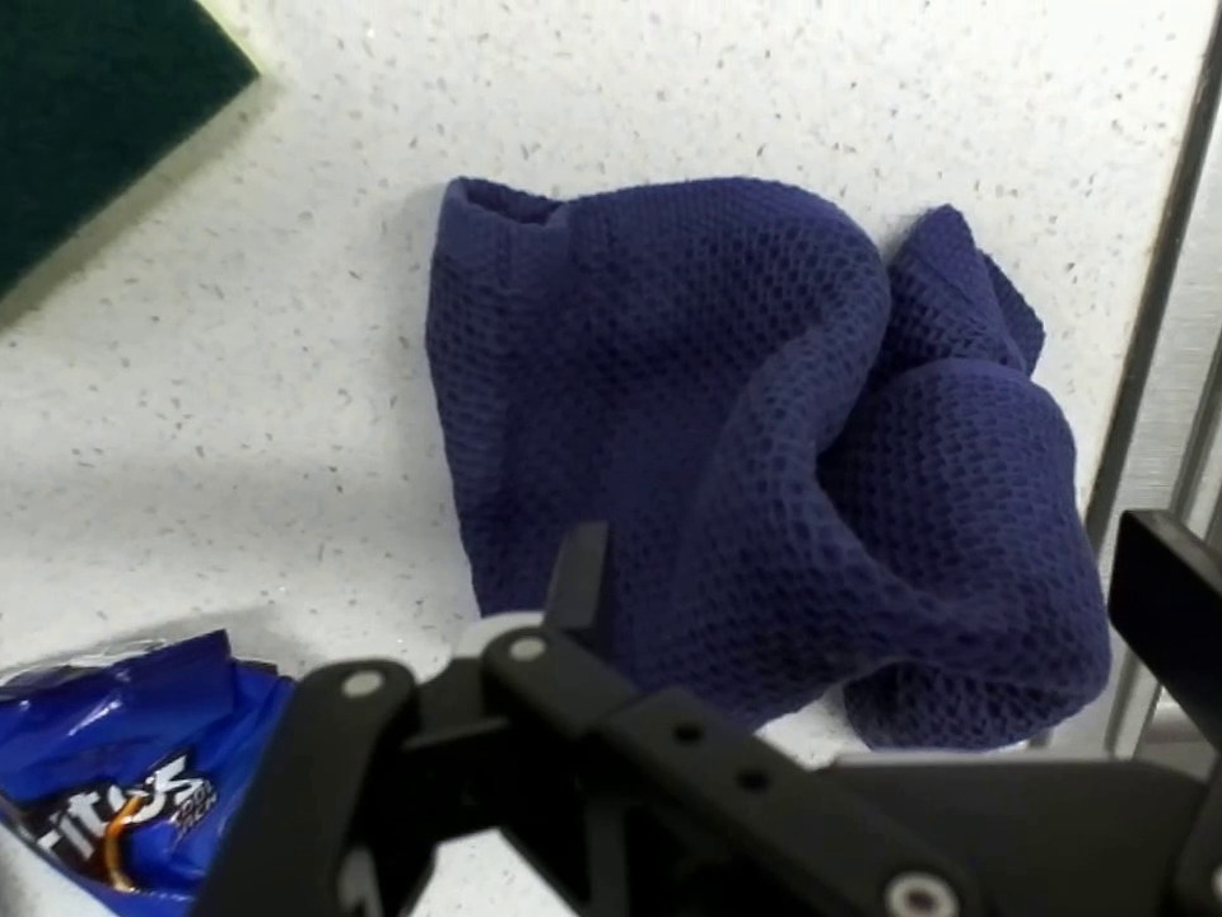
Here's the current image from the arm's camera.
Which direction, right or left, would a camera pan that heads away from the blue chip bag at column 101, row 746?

right

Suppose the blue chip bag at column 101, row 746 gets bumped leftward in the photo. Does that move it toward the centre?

no

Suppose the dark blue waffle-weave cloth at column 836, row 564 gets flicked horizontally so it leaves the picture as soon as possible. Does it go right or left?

right

